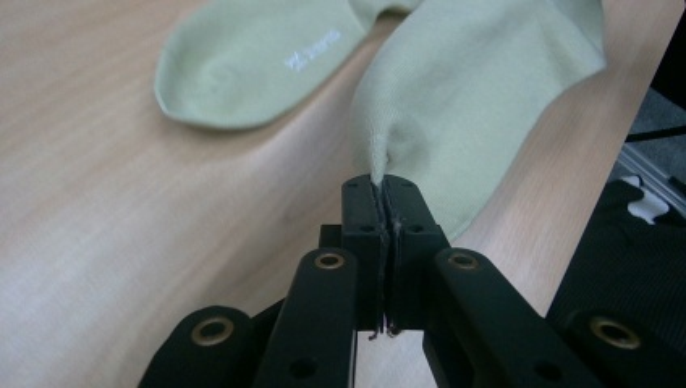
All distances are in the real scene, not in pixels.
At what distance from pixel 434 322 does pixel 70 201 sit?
0.16 m

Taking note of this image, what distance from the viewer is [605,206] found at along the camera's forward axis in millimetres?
230

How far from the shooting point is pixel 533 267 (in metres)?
0.18

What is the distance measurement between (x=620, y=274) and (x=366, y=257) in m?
0.20

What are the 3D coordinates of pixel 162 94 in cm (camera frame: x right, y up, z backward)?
(-8.9, 4.9, -17.1)

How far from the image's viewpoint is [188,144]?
171mm

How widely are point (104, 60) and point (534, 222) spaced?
0.805 ft

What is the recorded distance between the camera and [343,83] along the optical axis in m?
0.21

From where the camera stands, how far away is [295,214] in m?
0.17

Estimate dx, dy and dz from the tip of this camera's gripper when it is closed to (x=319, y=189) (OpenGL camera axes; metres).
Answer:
(-0.021, 0.010, -0.062)

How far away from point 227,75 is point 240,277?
0.365 ft

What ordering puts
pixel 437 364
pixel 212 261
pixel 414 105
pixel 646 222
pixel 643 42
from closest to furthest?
pixel 437 364, pixel 414 105, pixel 212 261, pixel 646 222, pixel 643 42

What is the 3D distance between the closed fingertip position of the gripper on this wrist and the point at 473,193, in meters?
0.04

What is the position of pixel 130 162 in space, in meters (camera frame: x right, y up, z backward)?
(-0.099, 0.015, -0.162)

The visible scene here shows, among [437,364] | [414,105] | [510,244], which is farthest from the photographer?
[510,244]

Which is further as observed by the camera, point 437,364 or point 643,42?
point 643,42

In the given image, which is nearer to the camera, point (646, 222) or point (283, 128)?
point (283, 128)

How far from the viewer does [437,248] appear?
8.0 centimetres

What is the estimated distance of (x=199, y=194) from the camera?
163 millimetres

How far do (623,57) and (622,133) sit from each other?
8.2 cm

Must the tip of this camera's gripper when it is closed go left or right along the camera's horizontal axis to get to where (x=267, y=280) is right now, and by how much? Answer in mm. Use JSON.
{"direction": "left", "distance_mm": 42}

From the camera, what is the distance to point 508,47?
6.05 inches

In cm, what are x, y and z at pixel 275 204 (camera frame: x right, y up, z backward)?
(-3.2, -0.5, -16.8)

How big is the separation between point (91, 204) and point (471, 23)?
0.18m

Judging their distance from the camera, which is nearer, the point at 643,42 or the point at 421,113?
the point at 421,113

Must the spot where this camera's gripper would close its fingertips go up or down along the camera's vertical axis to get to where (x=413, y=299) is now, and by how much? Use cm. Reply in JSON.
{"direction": "down", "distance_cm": 1.7}

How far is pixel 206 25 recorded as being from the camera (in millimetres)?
204
